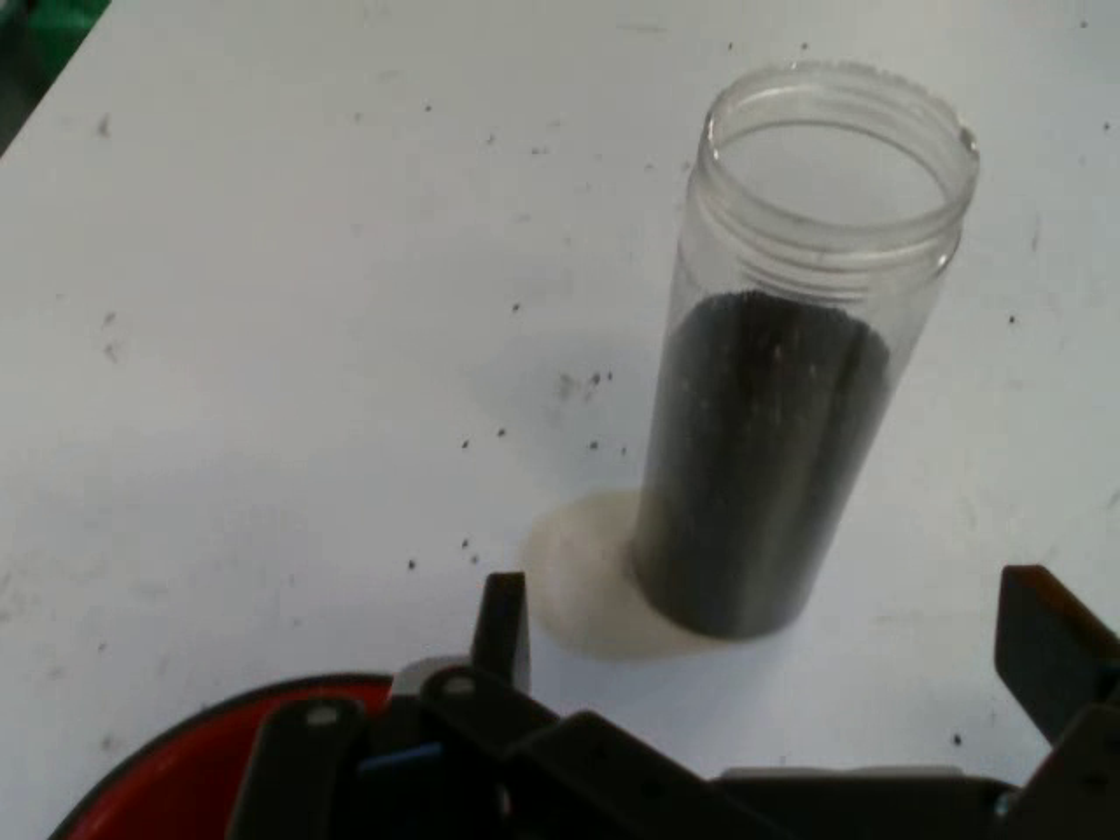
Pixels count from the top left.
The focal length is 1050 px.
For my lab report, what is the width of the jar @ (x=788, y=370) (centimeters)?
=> 6.0 cm
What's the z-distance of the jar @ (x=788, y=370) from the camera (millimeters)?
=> 250 mm
